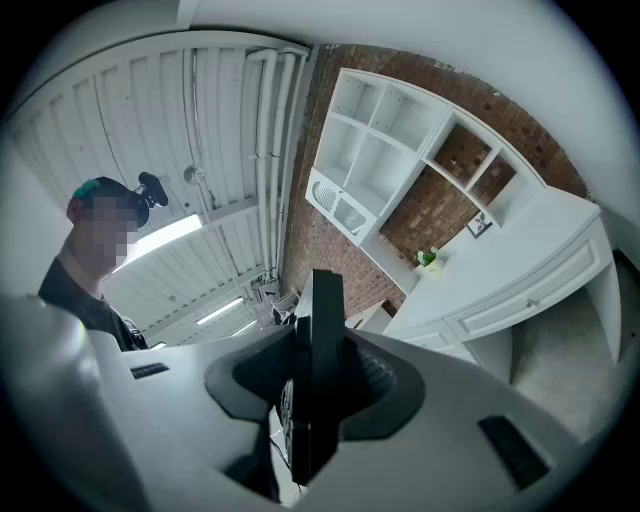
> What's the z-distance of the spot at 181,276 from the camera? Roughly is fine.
2.1 m
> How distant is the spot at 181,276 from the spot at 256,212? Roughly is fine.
1.8 m
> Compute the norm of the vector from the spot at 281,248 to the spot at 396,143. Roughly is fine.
2.7 m
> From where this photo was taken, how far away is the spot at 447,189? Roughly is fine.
0.7 m
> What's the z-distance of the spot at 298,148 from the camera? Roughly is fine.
1.5 m
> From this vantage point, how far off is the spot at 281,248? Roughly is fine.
3.0 m
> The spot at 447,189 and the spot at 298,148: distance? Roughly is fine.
1.5 m
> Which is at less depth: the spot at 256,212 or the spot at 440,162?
The spot at 440,162
